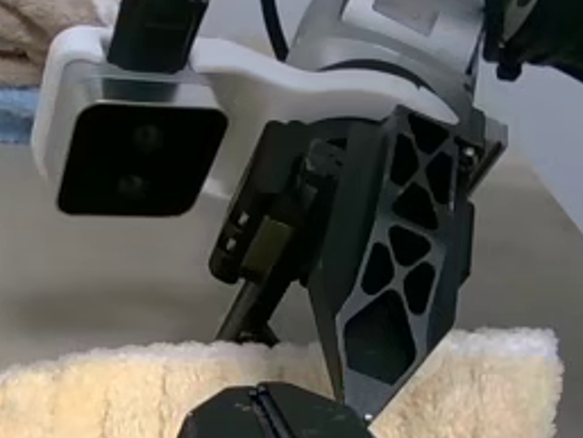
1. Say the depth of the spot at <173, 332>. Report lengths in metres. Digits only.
0.302
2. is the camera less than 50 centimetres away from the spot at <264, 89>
yes
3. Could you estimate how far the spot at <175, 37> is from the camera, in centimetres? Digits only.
22.6
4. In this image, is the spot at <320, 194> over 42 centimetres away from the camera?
no
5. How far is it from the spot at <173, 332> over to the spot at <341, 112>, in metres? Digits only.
0.101
